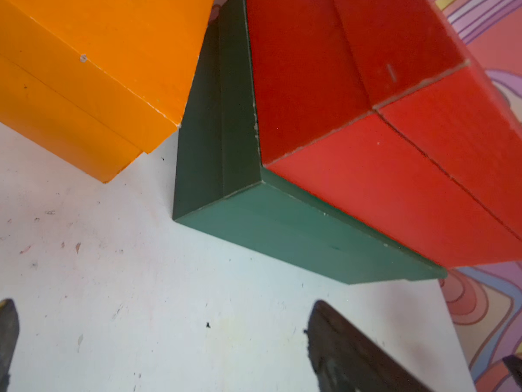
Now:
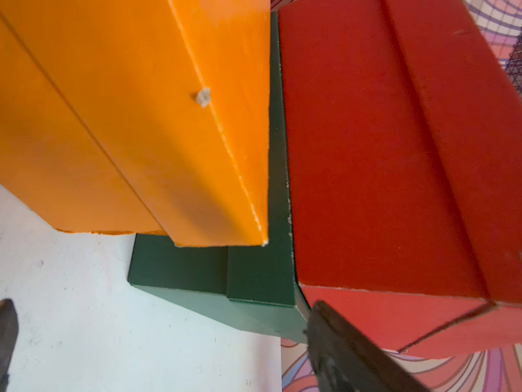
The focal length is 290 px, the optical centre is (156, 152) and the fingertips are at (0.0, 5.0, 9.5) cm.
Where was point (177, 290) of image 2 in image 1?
[199, 210]
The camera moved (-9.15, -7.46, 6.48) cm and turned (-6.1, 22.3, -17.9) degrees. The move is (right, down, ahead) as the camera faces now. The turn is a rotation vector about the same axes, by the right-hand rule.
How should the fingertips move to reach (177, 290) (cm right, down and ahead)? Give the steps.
Match in image 1: (199, 210)
Lens distortion: small
With the camera's turn undone = (199, 210) rotated by (6.1, -22.3, 17.9) degrees = (71, 172)
Shift in y = 172 - 290 = -118 px
Pixels from centre = 172 - 152 = 20 px
Depth = (focal length × move down - pixels from centre × move ahead) / shift = (290 × (-7.46) - 20 × 6.48) / (-118) = (-2163.4 - 129.6) / (-118) = -2293 / (-118) = 19.4 cm
Right of the camera ≈ 1.4 cm
Down from the camera ≈ 8.6 cm
From the fingertips = (right, down, depth) - fingertips = (1.4, 8.6, 19.4) - (0.0, 5.0, 9.5) = (1.4, 3.6, 9.9) cm
Is that point where the fingertips would close? no
